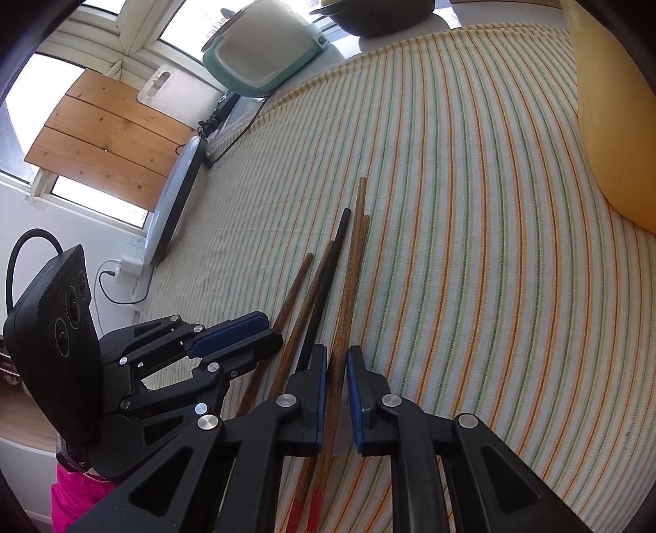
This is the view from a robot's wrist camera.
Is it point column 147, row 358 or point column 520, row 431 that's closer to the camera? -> Point column 520, row 431.
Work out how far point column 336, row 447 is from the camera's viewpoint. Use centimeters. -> ~12.1 cm.
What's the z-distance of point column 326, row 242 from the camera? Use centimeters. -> ~16.1 cm.
